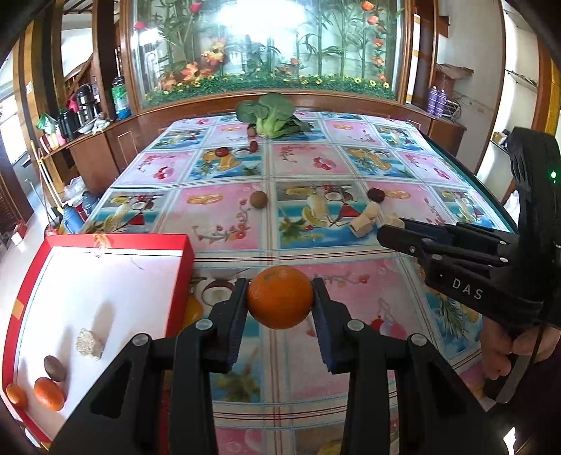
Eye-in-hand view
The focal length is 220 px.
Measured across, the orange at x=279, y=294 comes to 0.03 meters.
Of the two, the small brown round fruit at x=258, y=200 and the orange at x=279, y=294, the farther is the small brown round fruit.
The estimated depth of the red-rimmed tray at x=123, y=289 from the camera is 0.17 meters.
